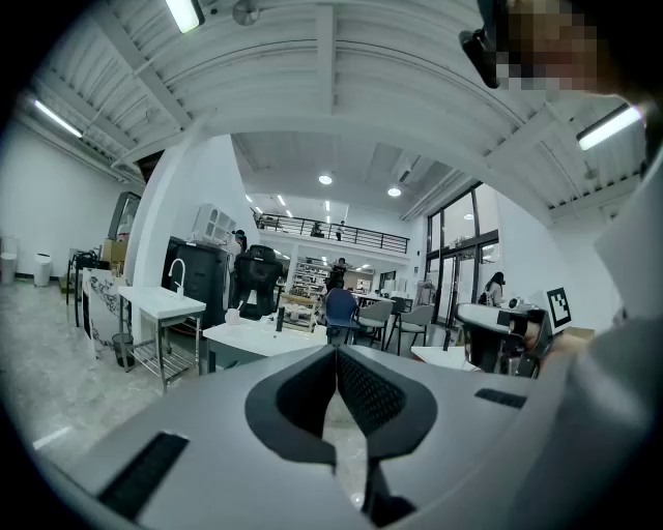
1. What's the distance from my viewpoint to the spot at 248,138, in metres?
4.407 m
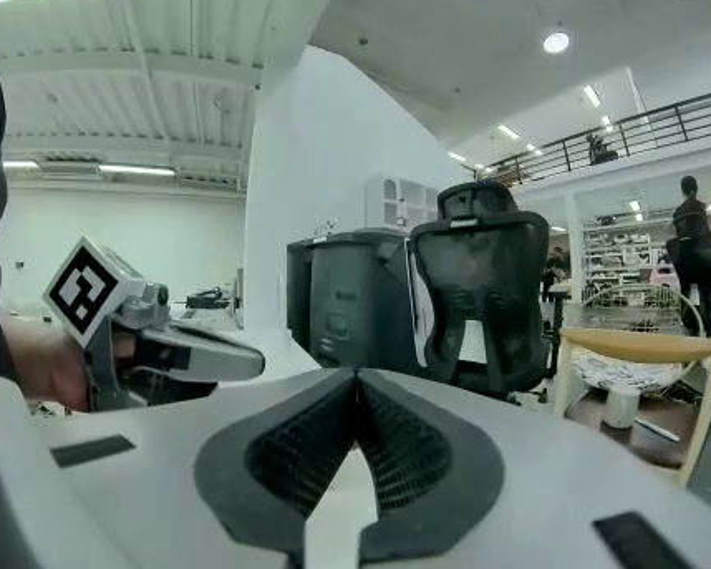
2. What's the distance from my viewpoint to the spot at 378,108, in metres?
2.826 m
